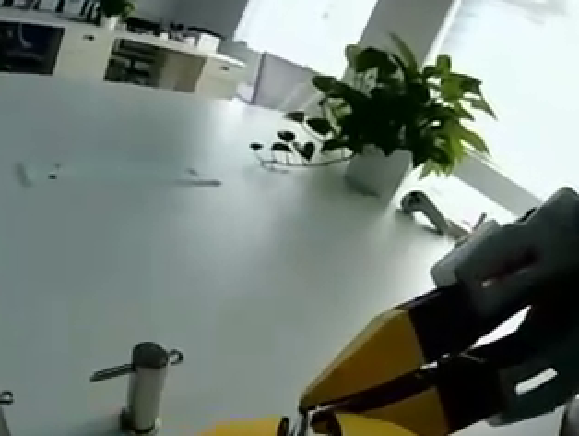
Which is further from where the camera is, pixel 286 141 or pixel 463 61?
pixel 463 61

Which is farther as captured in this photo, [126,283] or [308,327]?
[308,327]

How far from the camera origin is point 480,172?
2290 mm

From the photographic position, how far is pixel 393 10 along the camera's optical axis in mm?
2644

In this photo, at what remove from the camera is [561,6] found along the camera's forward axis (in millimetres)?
1833

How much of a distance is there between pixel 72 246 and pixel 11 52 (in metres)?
4.15

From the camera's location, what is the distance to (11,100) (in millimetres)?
580

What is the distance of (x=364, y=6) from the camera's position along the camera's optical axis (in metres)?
3.01

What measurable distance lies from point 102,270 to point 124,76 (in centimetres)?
403.5

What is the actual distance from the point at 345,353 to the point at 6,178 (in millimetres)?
434

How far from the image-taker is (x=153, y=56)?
358.6cm

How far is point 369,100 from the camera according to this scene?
79.7 centimetres

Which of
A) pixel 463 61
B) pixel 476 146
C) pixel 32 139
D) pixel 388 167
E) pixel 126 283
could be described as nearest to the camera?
pixel 126 283

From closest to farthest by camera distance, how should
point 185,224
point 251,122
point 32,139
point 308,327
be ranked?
1. point 308,327
2. point 185,224
3. point 32,139
4. point 251,122

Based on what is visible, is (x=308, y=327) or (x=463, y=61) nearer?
(x=308, y=327)

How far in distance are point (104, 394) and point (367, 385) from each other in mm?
179

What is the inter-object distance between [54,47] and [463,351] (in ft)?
10.53

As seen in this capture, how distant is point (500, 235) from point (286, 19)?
407.5 centimetres

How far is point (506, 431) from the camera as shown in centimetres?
30.9

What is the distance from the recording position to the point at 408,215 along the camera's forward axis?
0.87 meters

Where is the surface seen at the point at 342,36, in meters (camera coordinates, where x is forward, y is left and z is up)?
(3.174, -0.453, 1.613)

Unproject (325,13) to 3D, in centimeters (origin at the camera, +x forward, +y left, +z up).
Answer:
(331.1, -32.4, 192.2)

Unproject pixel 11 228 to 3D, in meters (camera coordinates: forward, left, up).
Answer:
(0.304, 0.265, -0.005)
